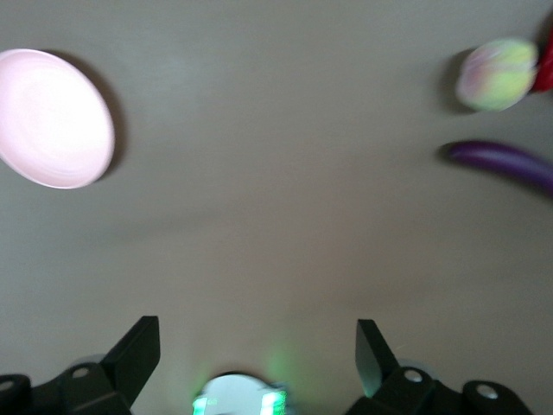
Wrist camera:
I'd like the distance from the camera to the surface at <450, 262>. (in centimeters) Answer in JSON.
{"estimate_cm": 54.4}
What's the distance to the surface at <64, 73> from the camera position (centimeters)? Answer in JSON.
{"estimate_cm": 46.6}
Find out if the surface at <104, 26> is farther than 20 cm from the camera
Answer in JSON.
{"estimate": true}
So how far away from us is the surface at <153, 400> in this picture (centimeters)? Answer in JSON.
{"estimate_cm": 75.4}
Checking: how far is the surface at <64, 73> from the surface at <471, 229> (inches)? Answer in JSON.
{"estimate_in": 25.3}
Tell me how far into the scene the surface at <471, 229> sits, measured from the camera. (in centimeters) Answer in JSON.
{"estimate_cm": 51.8}
